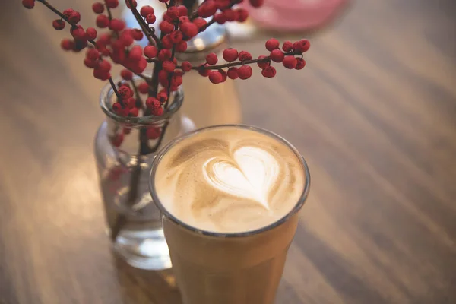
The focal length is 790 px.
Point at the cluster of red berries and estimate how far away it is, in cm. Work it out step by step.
Location: (248, 59)
Opposite edges: (182, 70), (307, 50)
Span in pixels = √((307 − 182)² + (70 − 50)²) = 127 px
True span ≈ 6.8 cm
Distance = focal length × true span / span in pixels = 790 × 6.8 / 127 = 42.3 cm
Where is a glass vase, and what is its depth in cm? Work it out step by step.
Location: (132, 177)
Opposite edges: (134, 265), (137, 78)
Span in pixels = √((137 − 134)² + (265 − 78)²) = 187 px
True span ≈ 12.2 cm
Distance = focal length × true span / span in pixels = 790 × 12.2 / 187 = 51.5 cm
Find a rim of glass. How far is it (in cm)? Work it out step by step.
Location: (229, 235)
Opposite edges: (149, 182), (308, 185)
Span in pixels = √((308 − 149)² + (185 − 182)²) = 159 px
True span ≈ 8.8 cm
Distance = focal length × true span / span in pixels = 790 × 8.8 / 159 = 43.7 cm
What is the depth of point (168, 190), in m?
0.451
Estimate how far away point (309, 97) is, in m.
0.669
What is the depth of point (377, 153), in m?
0.612
